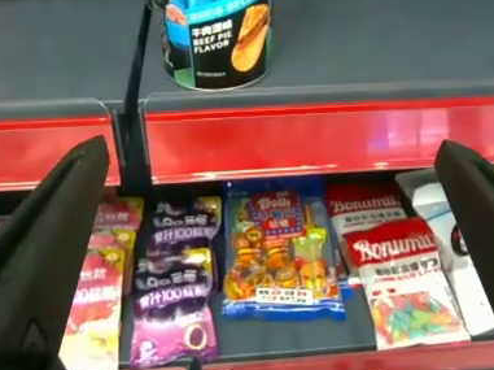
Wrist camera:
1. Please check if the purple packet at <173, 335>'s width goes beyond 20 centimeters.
No
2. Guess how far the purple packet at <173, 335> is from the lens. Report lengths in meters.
0.540 meters
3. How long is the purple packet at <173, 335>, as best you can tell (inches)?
5.5 inches
